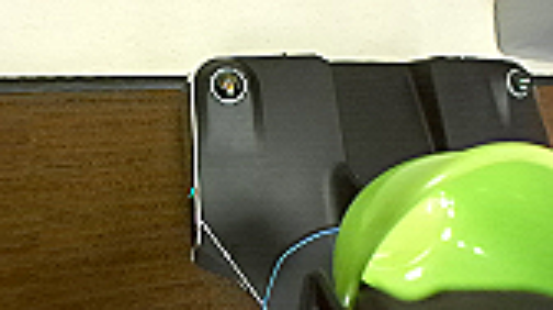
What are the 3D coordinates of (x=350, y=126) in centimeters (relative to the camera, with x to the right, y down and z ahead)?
(12.9, -4.9, 51.8)

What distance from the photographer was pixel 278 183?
436 mm

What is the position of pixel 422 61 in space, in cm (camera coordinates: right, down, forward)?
(26.9, -17.3, 54.7)

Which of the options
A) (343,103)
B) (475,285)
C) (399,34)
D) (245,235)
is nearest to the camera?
(475,285)

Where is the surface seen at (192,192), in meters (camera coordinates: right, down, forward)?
(-0.117, 0.053, 0.417)

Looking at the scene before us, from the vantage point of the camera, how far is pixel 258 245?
0.409m

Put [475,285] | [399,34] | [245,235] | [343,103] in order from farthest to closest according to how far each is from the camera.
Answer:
1. [399,34]
2. [343,103]
3. [245,235]
4. [475,285]

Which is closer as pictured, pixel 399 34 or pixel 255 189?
pixel 255 189

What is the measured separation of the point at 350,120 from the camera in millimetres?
522

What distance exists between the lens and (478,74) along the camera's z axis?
560mm

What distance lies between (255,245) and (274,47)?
20.80 inches

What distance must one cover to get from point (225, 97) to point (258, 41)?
1.132 ft

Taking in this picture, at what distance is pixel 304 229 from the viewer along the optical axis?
0.425 m

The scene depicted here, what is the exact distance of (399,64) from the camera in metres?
0.568

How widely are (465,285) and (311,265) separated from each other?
0.967 ft

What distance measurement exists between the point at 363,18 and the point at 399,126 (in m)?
0.423

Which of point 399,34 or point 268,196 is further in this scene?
point 399,34

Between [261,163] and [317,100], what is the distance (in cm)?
13.9

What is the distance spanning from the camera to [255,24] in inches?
29.51

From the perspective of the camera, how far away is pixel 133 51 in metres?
0.679

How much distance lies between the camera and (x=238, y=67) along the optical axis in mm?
453

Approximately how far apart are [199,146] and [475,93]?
1.647ft

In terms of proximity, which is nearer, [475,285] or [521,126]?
[475,285]
